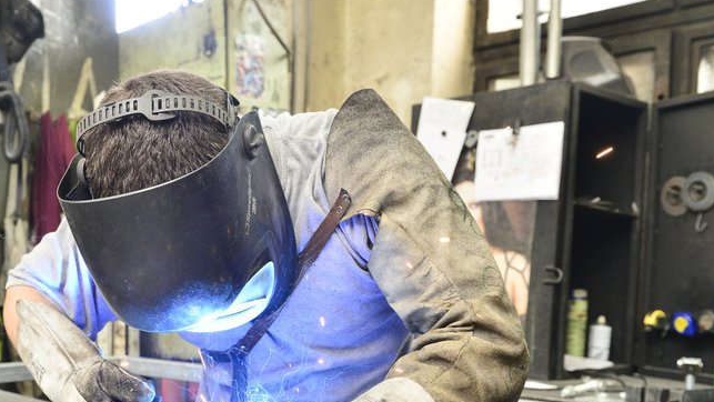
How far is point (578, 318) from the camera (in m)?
2.982
